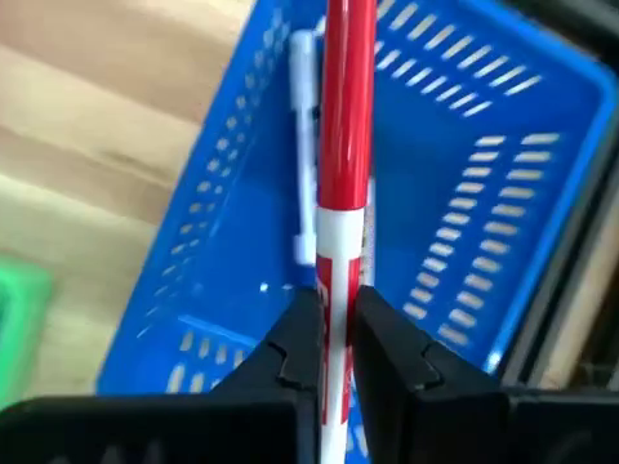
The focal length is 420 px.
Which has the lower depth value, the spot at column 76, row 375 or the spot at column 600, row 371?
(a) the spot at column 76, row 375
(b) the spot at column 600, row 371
(a) the spot at column 76, row 375
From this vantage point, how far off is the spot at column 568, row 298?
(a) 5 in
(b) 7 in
(b) 7 in
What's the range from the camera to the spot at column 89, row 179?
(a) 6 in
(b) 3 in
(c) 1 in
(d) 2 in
(a) 6 in
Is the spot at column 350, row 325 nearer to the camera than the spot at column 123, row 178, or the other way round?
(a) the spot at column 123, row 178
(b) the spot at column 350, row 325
(b) the spot at column 350, row 325
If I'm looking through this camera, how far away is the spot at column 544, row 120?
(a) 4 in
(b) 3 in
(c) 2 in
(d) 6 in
(d) 6 in
